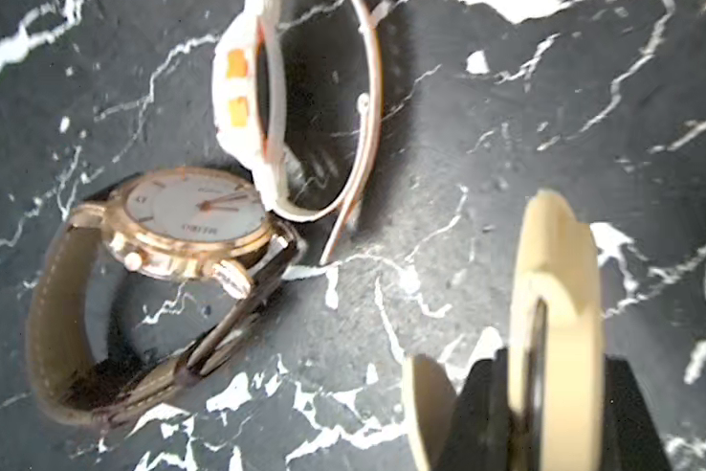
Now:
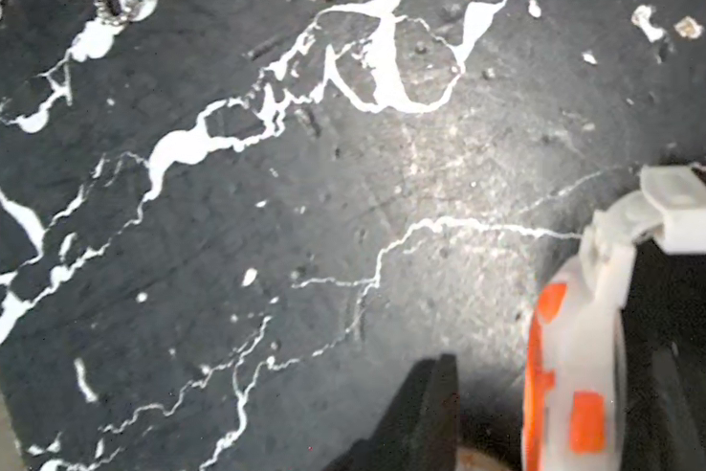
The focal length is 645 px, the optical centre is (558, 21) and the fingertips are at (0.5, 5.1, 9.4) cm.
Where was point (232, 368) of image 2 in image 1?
[56, 192]
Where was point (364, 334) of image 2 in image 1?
[146, 135]
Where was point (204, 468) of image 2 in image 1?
[40, 273]
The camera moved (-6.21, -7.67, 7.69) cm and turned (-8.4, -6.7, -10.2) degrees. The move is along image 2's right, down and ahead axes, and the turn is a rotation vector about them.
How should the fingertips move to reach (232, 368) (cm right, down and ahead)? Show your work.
Same point in image 1: (56, 192)
Lens distortion: small
With the camera's turn undone = (56, 192) rotated by (8.4, 6.7, 10.2) degrees = (163, 9)
Shift in y = 9 - 368 = -359 px
Pixels from centre = 9 - 21 = -12 px
Depth = (focal length * move down - pixels from centre * move ahead) / shift = (645 * (-7.67) - (-12) * 7.69) / (-359) = (-4947.15 - (-92.28)) / (-359) = -4854.87 / (-359) = 13.5 cm
Right of the camera ~ -6.8 cm
Down from the camera ~ 6.8 cm
Offset = (right, down, depth) - fingertips = (-6.8, 6.8, 13.5) - (0.5, 5.1, 9.4) = (-7.3, 1.7, 4.1) cm
Between the fingers? no
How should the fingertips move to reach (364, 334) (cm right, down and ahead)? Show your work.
Same point in image 1: (146, 135)
Lens distortion: small
With the camera's turn undone = (146, 135) rotated by (8.4, 6.7, 10.2) degrees = (243, -27)
Shift in y = -27 - 334 = -361 px
Pixels from centre = -27 - 21 = -48 px
Depth = (focal length * move down - pixels from centre * move ahead) / shift = (645 * (-7.67) - (-48) * 7.69) / (-361) = (-4947.15 - (-369.12)) / (-361) = -4578.03 / (-361) = 12.7 cm
Right of the camera ~ -3.8 cm
Down from the camera ~ 5.8 cm
Offset = (right, down, depth) - fingertips = (-3.8, 5.8, 12.7) - (0.5, 5.1, 9.4) = (-4.3, 0.7, 3.3) cm
Between the fingers? no
